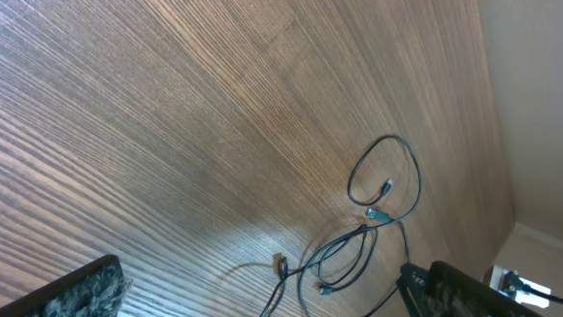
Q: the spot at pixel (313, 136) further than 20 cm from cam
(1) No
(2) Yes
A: (2)
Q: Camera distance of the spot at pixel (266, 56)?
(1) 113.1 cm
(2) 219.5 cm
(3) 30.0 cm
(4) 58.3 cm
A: (3)
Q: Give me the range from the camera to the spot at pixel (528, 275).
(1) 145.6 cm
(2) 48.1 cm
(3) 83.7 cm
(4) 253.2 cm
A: (3)
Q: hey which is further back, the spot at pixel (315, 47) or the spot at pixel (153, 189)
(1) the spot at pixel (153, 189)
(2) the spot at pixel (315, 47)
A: (2)
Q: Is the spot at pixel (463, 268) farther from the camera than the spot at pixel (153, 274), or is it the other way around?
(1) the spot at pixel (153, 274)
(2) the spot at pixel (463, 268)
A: (2)
